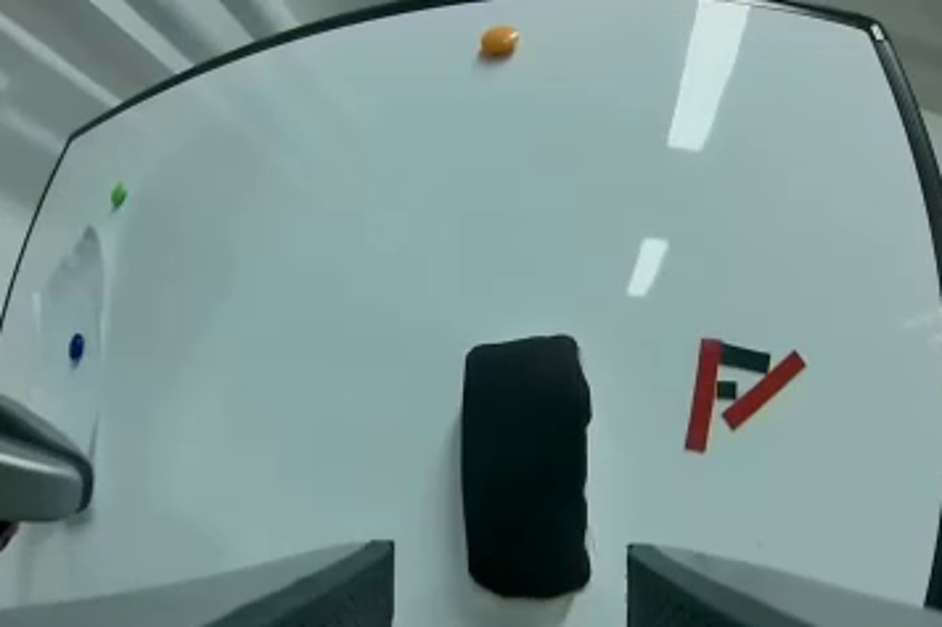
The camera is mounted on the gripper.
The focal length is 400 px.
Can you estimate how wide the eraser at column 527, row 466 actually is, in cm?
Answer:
Somewhere near 5.4 cm.
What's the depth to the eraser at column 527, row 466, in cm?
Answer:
16.2 cm, roughly.
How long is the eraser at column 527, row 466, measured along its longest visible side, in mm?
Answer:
113 mm, roughly.
